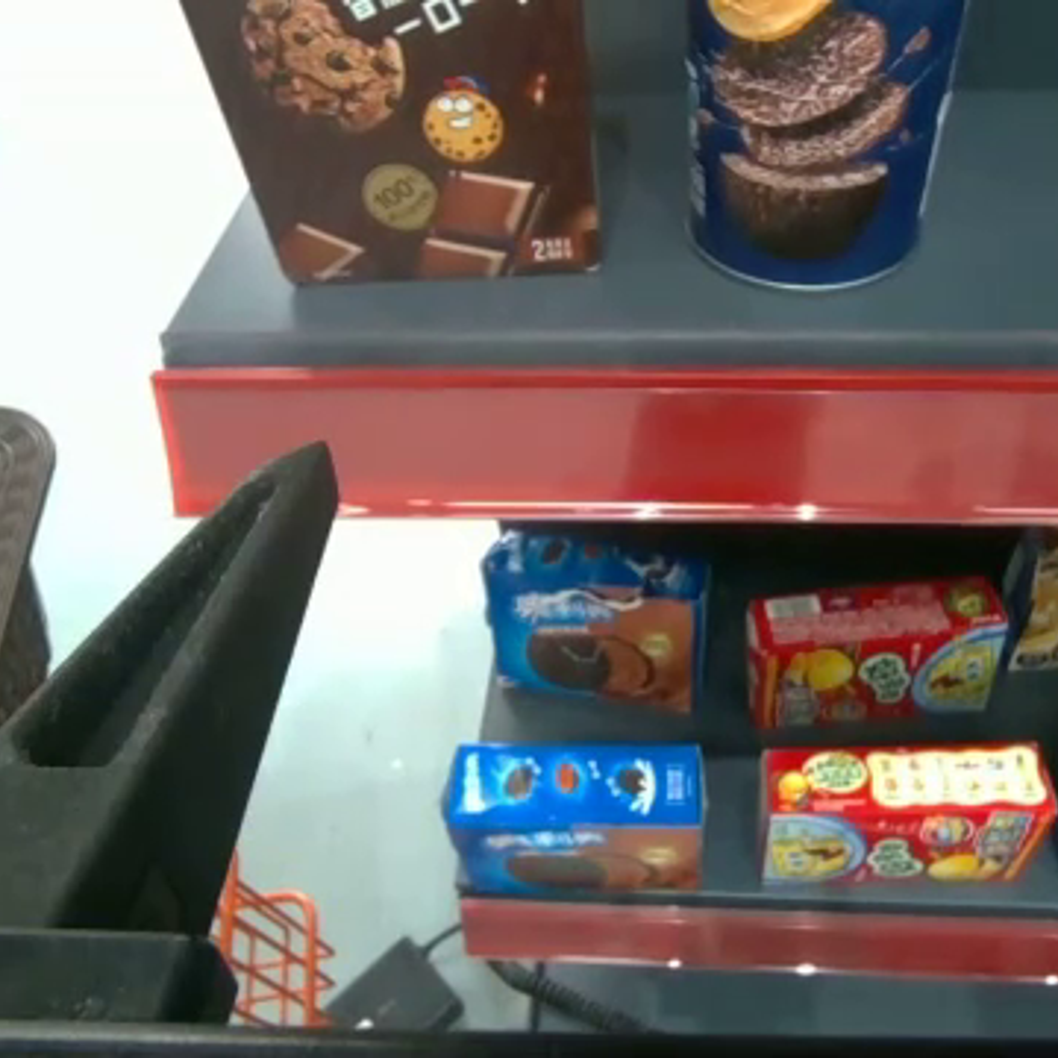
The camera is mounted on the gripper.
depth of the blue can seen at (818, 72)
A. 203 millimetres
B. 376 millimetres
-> A. 203 millimetres
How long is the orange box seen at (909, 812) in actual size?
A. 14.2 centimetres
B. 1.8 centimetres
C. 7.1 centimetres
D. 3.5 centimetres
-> A. 14.2 centimetres
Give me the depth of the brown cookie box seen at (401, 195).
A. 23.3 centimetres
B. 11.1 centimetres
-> A. 23.3 centimetres
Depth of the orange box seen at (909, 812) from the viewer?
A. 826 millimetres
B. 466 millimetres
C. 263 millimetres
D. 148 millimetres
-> B. 466 millimetres
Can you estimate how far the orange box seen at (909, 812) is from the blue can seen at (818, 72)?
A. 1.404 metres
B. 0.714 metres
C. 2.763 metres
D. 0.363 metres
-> D. 0.363 metres
